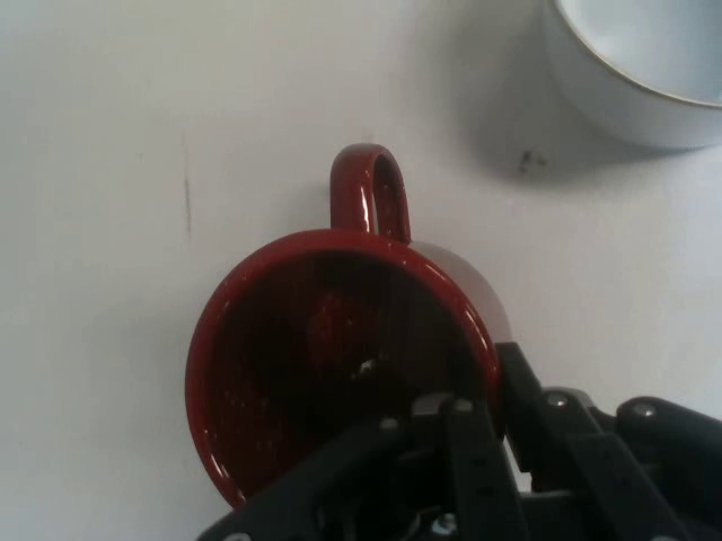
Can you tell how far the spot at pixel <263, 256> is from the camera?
about 18.5 cm
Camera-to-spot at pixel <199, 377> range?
about 19.4 cm
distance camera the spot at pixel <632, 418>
about 14.1 cm
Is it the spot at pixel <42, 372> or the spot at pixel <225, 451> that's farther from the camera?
the spot at pixel <42, 372>
